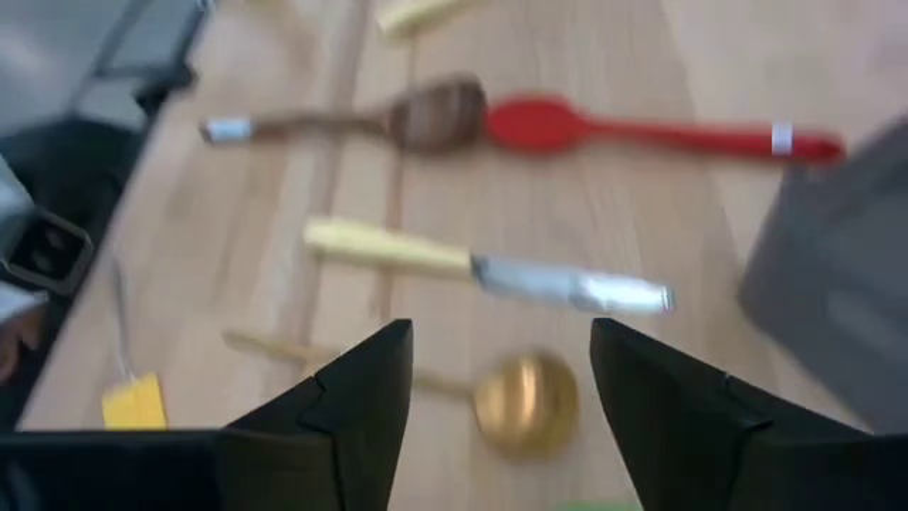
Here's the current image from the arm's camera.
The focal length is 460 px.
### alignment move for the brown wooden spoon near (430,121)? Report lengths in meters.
left by 0.029, then up by 0.034

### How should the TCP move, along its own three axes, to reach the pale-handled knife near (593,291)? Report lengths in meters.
right by 0.061, then down by 0.046, then forward by 0.125

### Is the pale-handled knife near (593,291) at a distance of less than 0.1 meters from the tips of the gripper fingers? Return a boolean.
False

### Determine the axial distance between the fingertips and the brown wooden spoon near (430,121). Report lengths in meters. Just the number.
0.221

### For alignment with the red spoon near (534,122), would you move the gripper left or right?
right

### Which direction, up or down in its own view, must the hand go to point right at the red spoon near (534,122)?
up

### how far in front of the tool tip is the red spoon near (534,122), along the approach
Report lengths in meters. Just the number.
0.206

